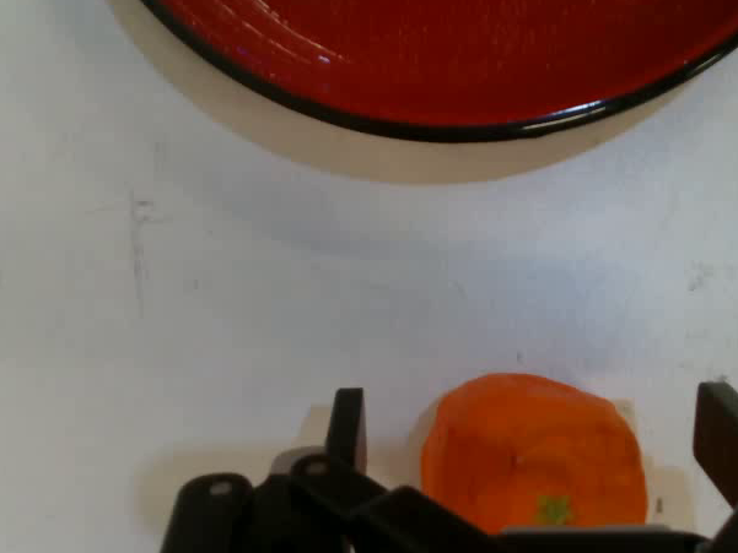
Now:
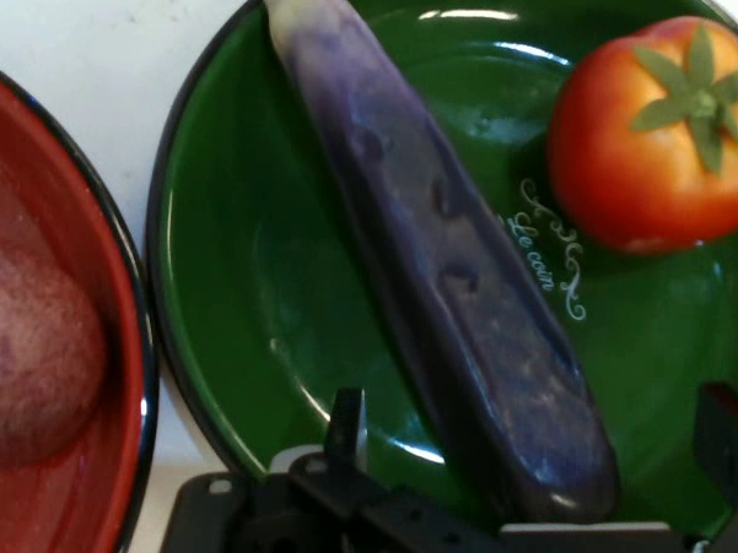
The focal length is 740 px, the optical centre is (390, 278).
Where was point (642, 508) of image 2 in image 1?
out of view
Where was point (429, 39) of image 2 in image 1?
out of view
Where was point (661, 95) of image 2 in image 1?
out of view
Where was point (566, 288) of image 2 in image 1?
out of view
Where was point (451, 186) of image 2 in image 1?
out of view
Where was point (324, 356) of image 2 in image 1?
out of view
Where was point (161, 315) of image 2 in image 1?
out of view
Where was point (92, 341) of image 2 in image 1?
out of view
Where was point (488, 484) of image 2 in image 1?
out of view
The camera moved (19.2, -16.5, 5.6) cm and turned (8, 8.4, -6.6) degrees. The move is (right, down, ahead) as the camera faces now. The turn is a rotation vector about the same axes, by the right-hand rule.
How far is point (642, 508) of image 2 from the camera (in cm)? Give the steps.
In image 1: out of view, so can't triangulate
Depth by eye ≈ 23.4 cm
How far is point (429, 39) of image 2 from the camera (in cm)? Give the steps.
In image 1: out of view, so can't triangulate
Depth by eye ≈ 27.2 cm
